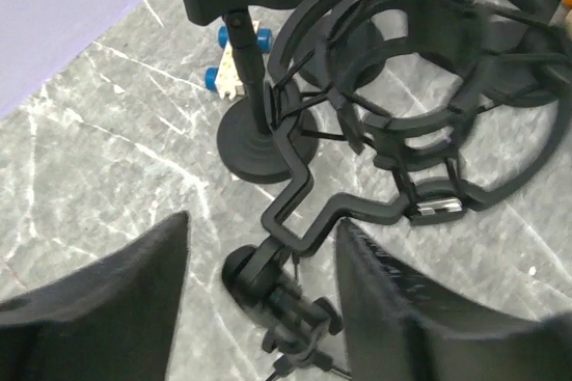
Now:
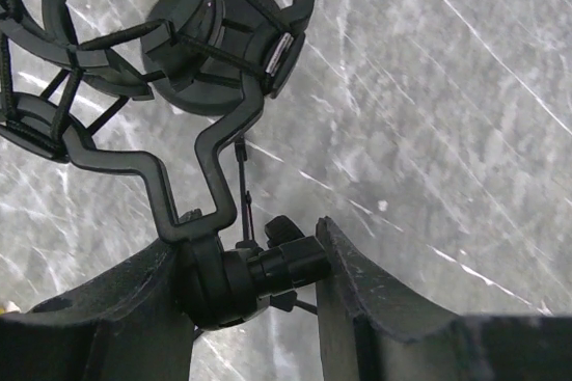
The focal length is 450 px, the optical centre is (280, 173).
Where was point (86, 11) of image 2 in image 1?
[185, 109]
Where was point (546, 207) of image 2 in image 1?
[497, 271]
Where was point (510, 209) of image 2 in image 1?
[468, 270]
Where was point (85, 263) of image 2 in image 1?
hidden
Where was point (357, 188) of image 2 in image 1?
hidden
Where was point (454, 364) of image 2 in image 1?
on the gripper
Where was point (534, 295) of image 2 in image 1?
hidden
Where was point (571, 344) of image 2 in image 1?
on the gripper
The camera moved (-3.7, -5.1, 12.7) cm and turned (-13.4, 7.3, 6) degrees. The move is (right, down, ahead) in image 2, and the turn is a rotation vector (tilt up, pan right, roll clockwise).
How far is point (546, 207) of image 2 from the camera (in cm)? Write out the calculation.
Match in image 1: (497, 271)
Lens distortion: small
With the camera's turn undone = (497, 271) rotated by (13.4, -7.3, -6) degrees = (430, 143)
Parallax in x = 430 - 546 = -116 px
Pixels from centre = 430 - 280 = 150 px
Depth = (focal length × move right - pixels from centre × move ahead) / parallax = (450 × (-3.7) - 150 × 12.7) / (-116) = (-1665 - 1905) / (-116) = -3570 / (-116) = 30.8 cm
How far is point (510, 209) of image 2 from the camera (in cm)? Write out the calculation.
Match in image 1: (468, 270)
Lens distortion: small
With the camera's turn undone = (468, 270) rotated by (13.4, -7.3, -6) degrees = (404, 146)
Parallax in x = 404 - 510 = -106 px
Pixels from centre = 404 - 280 = 124 px
Depth = (focal length × move right - pixels from centre × move ahead) / parallax = (450 × (-3.7) - 124 × 12.7) / (-106) = (-1665 - 1574.8) / (-106) = -3239.8 / (-106) = 30.6 cm
